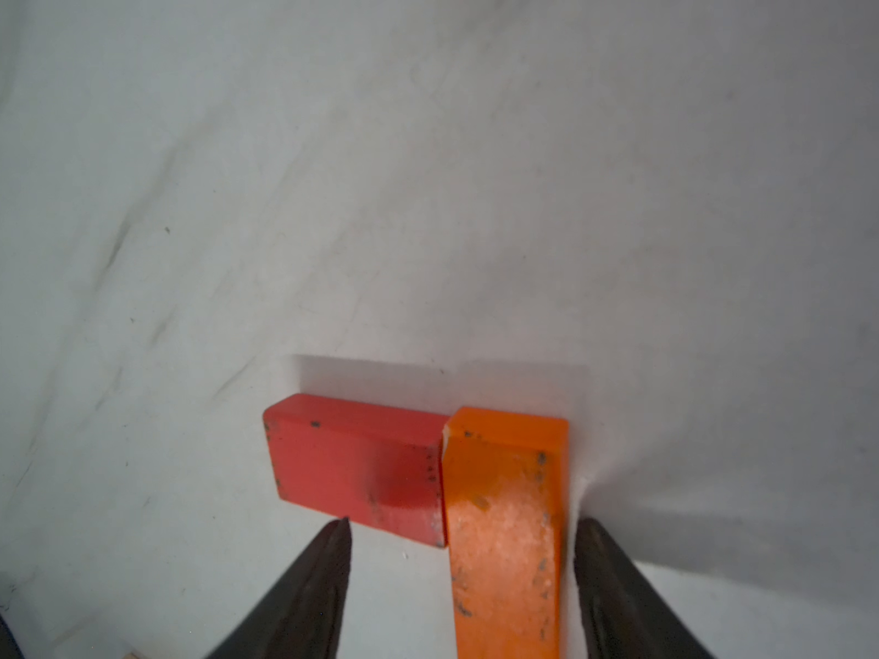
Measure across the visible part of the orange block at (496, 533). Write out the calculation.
Actual span: about 2.9 cm
Endpoints: (447, 533), (565, 533)
Span in the image = 565 - 447 = 118 px
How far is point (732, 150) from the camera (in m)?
0.065
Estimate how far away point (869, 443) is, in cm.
6.8
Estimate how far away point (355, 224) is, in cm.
9.9
